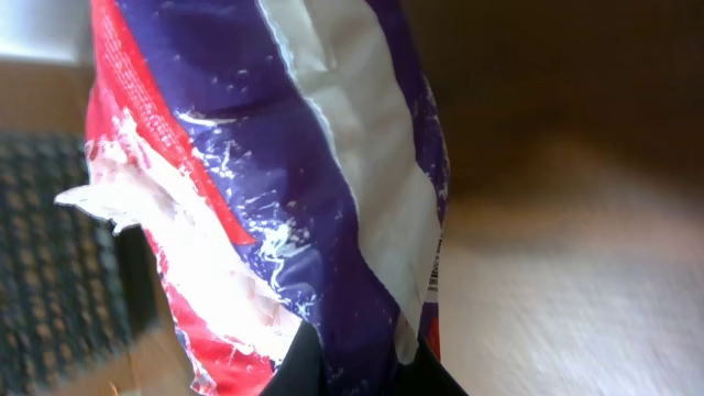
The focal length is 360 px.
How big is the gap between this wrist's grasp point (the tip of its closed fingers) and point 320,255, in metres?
0.04

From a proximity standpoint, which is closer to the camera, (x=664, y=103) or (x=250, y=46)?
(x=250, y=46)

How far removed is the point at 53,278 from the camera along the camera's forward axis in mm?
480

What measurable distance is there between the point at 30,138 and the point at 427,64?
57.0cm

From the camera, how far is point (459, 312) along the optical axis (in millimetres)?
159

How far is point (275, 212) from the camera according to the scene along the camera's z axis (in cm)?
6.6

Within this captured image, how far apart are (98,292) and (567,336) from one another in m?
0.60

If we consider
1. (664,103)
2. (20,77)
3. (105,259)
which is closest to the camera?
(664,103)

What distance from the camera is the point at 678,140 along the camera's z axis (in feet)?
0.32

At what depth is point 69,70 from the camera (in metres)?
0.84

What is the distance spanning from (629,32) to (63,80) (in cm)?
108.0

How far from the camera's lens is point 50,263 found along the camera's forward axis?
0.48 meters

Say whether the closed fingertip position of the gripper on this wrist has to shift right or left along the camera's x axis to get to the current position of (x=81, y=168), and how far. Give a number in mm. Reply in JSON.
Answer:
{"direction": "left", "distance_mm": 382}

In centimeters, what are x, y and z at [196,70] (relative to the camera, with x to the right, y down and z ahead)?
(-2.9, -2.4, 6.7)

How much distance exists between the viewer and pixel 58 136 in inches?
19.84

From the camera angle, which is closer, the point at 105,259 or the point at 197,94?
the point at 197,94

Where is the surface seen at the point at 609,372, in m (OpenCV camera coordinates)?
(0.087, 0.059, 0.118)

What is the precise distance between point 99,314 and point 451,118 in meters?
0.59

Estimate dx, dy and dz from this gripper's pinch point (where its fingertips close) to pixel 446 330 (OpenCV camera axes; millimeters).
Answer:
(45, 27, 70)

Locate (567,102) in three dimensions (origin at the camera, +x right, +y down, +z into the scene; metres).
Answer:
(0.071, -0.030, 0.114)

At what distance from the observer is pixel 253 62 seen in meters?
0.07

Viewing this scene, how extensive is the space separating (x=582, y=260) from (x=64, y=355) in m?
0.63

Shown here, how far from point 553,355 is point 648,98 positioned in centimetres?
9.2

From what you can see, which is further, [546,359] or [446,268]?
[446,268]

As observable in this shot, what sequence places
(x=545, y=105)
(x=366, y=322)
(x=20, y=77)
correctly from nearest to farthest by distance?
1. (x=366, y=322)
2. (x=545, y=105)
3. (x=20, y=77)

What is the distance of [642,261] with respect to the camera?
4.22 inches

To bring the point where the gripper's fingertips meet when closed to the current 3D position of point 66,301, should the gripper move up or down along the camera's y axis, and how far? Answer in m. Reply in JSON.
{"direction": "down", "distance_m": 0.112}
